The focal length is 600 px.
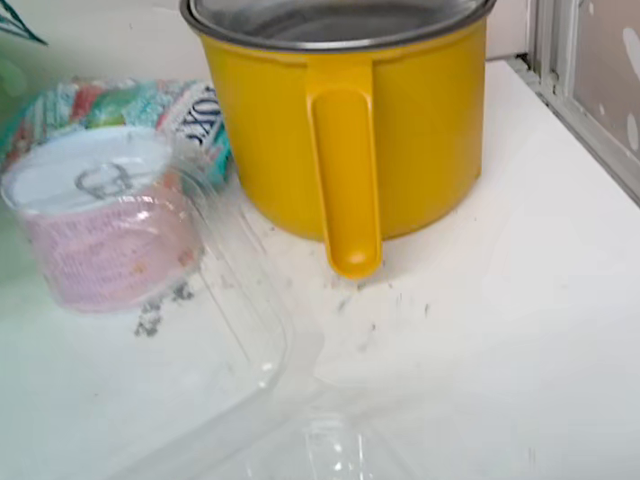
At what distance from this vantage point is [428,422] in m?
0.273

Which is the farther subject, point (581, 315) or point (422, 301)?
point (422, 301)

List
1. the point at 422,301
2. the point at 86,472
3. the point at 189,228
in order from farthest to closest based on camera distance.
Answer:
1. the point at 189,228
2. the point at 422,301
3. the point at 86,472

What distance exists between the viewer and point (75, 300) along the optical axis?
14.12 inches

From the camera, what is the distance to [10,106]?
1.879ft

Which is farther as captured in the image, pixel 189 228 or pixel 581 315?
pixel 189 228

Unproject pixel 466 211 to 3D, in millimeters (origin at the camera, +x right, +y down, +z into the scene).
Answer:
(94, -16, 377)

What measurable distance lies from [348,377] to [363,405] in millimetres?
17

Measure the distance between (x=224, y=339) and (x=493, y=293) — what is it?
0.452 ft

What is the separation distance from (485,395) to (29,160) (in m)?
0.257

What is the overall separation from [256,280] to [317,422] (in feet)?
0.326

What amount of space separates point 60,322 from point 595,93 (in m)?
0.437

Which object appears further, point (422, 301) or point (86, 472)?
point (422, 301)

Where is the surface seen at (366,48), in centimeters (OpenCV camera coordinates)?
(2.2, -8.3, 28.0)

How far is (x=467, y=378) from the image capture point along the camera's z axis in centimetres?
28.5

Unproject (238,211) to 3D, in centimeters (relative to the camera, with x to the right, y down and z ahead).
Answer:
(-4.5, -1.8, 41.0)

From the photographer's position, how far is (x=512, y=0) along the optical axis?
1.825 feet

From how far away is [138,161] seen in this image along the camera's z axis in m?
0.349

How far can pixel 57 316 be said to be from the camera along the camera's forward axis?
368mm

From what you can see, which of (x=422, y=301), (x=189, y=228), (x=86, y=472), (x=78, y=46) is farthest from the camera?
(x=78, y=46)

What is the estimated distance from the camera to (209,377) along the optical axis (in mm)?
317

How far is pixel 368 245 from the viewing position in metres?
0.303

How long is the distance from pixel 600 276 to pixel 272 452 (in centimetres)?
18.5
